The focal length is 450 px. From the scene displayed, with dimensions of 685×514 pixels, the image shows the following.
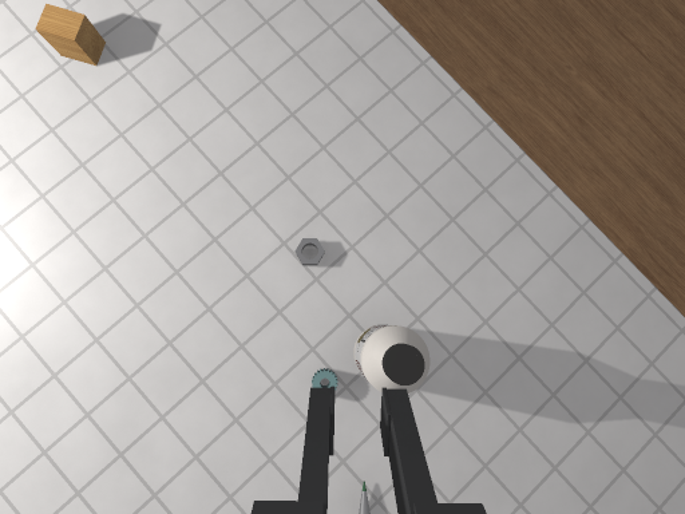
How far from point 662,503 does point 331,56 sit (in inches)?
22.51

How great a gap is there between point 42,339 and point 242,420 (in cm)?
21.0

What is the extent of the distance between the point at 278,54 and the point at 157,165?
178 mm

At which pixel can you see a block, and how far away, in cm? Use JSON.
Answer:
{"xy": [71, 34], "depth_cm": 43.2}

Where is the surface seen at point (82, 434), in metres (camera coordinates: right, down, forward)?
(-0.246, 0.168, 0.423)

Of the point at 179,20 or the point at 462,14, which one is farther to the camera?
the point at 462,14

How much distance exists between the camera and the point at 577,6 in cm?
120.7

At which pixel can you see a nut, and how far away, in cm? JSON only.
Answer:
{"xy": [315, 244], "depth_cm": 44.7}

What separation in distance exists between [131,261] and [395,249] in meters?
0.27

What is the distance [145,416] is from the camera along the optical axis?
0.43 m

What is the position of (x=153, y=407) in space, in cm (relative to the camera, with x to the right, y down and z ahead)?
(-18.2, 14.5, 43.0)

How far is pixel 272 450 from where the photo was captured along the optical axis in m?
0.43

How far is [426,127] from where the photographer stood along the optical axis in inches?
19.11

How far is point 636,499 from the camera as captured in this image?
44.3 cm

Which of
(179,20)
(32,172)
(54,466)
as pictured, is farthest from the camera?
(179,20)

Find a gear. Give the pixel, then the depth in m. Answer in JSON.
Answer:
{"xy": [324, 375], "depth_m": 0.426}

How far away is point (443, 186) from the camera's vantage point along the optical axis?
0.48 meters

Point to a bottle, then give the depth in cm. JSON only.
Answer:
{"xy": [392, 358], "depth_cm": 33.1}

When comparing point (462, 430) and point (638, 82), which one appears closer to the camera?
point (462, 430)

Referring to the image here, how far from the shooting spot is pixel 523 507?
0.44 meters

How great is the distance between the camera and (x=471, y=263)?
46.7 centimetres
